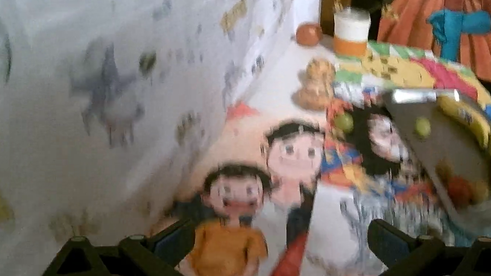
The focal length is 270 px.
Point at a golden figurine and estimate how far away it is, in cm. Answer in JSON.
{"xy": [318, 85], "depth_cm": 38.6}
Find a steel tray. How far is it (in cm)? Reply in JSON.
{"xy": [458, 154], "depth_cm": 33.8}
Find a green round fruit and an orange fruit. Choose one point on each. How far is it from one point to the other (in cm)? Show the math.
Green round fruit: pixel (422, 127), depth ~ 36.2 cm
Orange fruit: pixel (309, 34), depth ~ 59.4 cm
Offset in the image plane ~ 28.3 cm
Depth offset = 59.4 - 36.2 = 23.2 cm
Straight-line distance = sqrt(offset in the image plane**2 + depth offset**2) = sqrt(28.3**2 + 23.2**2) = 36.6 cm
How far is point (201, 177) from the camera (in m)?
0.298
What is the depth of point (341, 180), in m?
0.298
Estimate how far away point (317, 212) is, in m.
0.263
